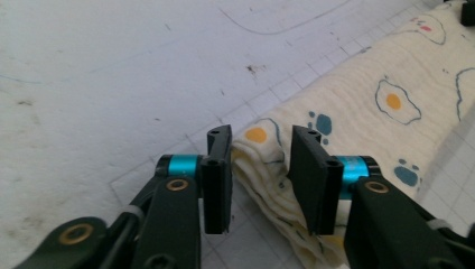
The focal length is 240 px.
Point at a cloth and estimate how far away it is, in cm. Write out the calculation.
Position in the image: (384, 107)
Edges: (333, 70), (420, 183)
Size in the image = √((420 - 333)² + (183 - 70)²) = 143 px
Real size ≈ 7.5 cm
Distance = focal length × real size / size in the image = 240 × 7.5 / 143 = 12.6 cm
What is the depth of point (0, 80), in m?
0.11
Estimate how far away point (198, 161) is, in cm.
7.8
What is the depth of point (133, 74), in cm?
12.9
